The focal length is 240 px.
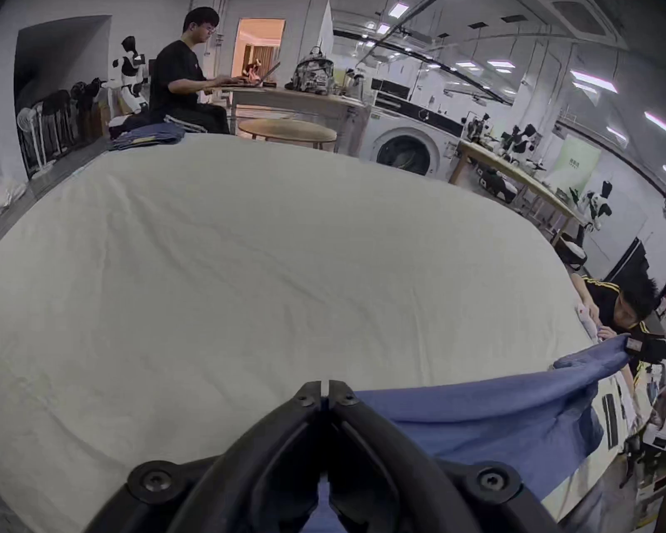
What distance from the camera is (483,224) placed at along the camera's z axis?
72.9 cm

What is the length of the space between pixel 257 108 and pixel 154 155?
1076 millimetres

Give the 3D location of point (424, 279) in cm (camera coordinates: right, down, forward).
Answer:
(16.8, 2.3, 41.9)

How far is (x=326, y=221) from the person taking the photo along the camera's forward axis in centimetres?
47.3

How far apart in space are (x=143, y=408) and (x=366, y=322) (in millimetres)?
295

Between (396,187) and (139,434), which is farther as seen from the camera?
(396,187)

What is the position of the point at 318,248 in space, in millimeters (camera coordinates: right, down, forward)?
(-25, -31, 405)

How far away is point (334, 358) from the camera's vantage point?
0.271 meters

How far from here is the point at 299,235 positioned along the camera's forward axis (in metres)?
0.419

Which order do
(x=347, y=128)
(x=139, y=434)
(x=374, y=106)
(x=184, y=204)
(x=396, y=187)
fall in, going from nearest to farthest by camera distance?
(x=139, y=434) < (x=184, y=204) < (x=396, y=187) < (x=374, y=106) < (x=347, y=128)

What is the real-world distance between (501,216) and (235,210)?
41.48 inches

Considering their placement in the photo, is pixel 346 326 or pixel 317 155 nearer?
pixel 346 326

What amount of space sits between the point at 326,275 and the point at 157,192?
40.8cm

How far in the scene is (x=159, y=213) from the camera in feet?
1.187

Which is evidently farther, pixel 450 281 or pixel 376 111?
pixel 376 111

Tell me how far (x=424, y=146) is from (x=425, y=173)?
0.191 m

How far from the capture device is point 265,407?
0.685ft

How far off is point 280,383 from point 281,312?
9.5 cm

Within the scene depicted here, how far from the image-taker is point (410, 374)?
0.910ft

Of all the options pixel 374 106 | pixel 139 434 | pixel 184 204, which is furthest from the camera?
pixel 374 106

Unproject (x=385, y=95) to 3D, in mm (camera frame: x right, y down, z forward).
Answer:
(304, -959, 1100)

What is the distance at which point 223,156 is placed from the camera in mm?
612

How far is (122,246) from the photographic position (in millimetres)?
285
